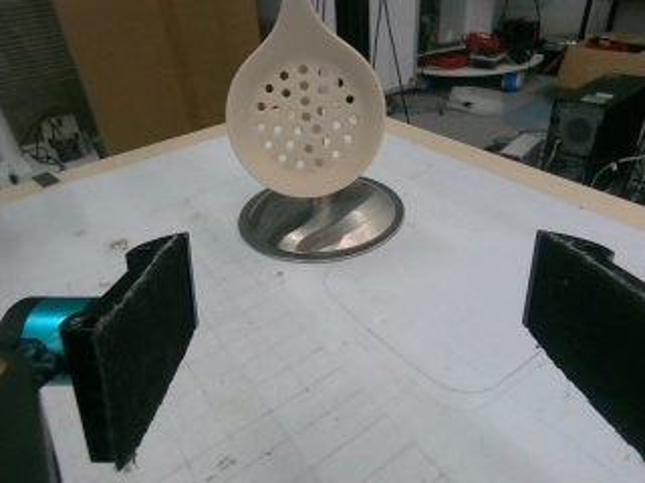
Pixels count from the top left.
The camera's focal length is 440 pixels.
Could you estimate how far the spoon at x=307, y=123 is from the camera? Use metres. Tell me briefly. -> The depth of the spoon at x=307, y=123 is 0.288 metres.
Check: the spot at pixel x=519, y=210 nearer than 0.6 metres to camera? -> yes
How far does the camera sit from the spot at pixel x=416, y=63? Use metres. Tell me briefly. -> The camera is separated from the spot at pixel x=416, y=63 by 2.591 metres.
